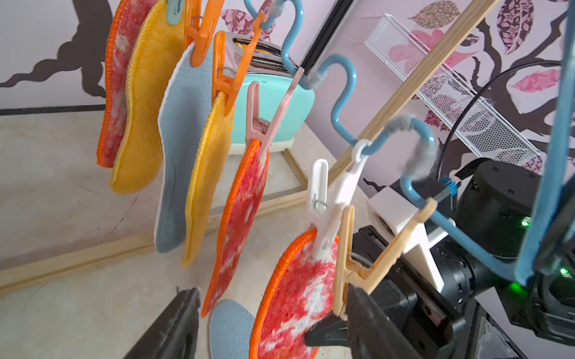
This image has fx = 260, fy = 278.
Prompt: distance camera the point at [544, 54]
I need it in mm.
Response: 545 mm.

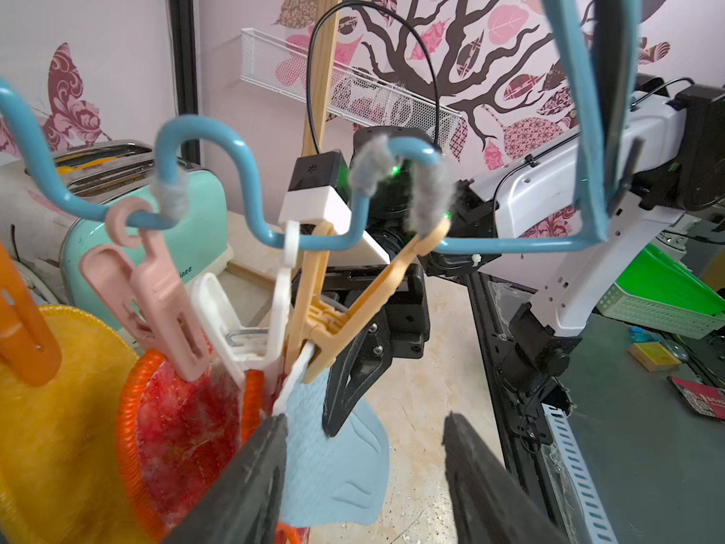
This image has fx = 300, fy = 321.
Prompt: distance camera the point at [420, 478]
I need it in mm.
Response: 397 mm.

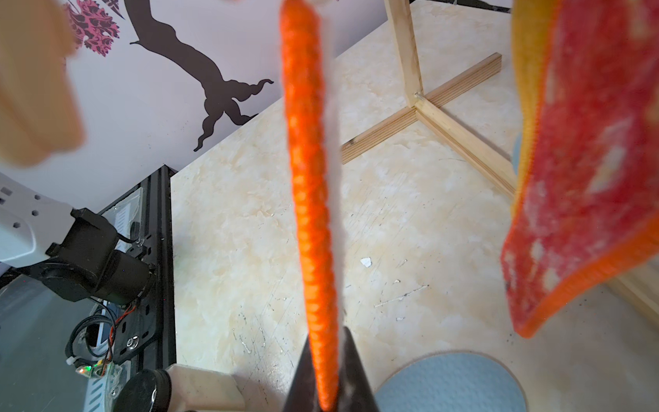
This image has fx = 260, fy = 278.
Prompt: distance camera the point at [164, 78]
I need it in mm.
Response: 537 mm.

